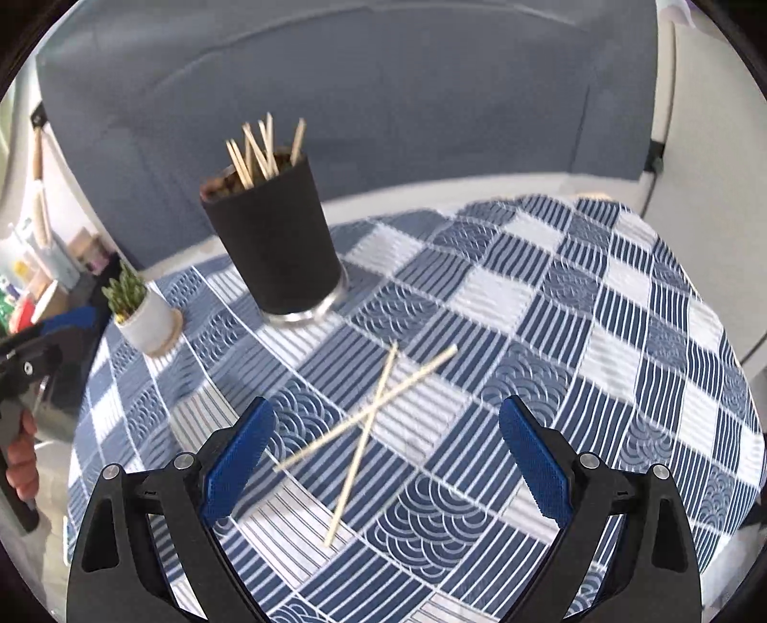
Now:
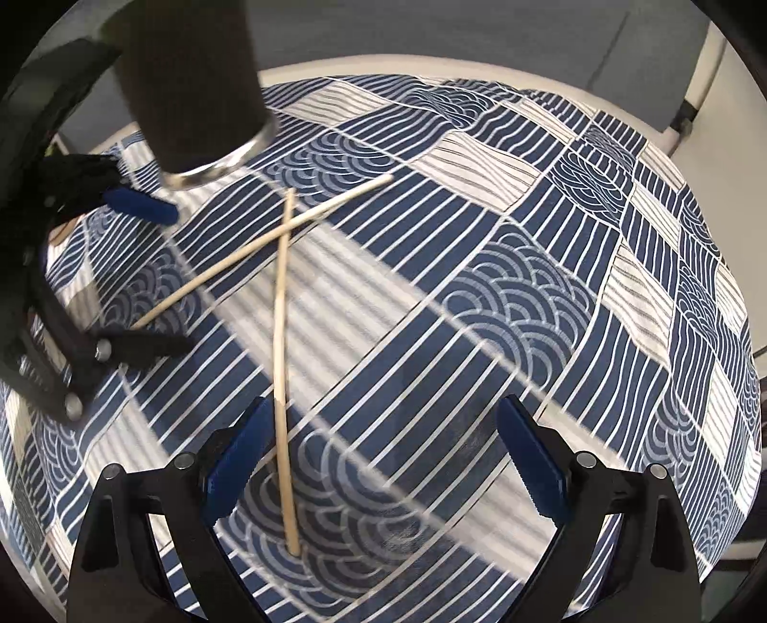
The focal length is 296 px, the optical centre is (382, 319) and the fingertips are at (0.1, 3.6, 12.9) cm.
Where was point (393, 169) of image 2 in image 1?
[438, 312]
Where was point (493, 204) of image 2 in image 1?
[503, 328]
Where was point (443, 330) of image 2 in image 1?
[482, 413]
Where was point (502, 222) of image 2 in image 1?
[510, 342]
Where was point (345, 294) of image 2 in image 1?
[427, 401]
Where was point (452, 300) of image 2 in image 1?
[485, 394]
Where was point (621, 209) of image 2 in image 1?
[595, 296]
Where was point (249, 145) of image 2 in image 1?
[334, 295]
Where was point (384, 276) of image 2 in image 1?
[447, 387]
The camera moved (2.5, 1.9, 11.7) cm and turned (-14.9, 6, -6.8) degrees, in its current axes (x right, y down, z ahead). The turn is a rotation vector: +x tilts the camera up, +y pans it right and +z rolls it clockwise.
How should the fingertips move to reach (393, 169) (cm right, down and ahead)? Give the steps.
Same point in image 1: (438, 312)
Lens distortion: too large to triangulate
Estimated depth ~ 17.5 cm
Right of the camera ~ 0.8 cm
Down from the camera ~ -9.8 cm
From the fingertips = (right, down, depth) - fingertips = (0.8, -9.8, 17.5) - (0.1, 3.6, 12.9) = (0.7, -13.4, 4.6) cm
Is that point where the fingertips would close? no
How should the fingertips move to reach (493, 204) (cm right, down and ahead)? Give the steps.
Same point in image 1: (503, 328)
Lens distortion: too large to triangulate
Estimated depth ~ 16.5 cm
Right of the camera ~ 6.9 cm
Down from the camera ~ -7.2 cm
From the fingertips = (right, down, depth) - fingertips = (6.9, -7.2, 16.5) - (0.1, 3.6, 12.9) = (6.8, -10.8, 3.6) cm
Is that point where the fingertips would close? no
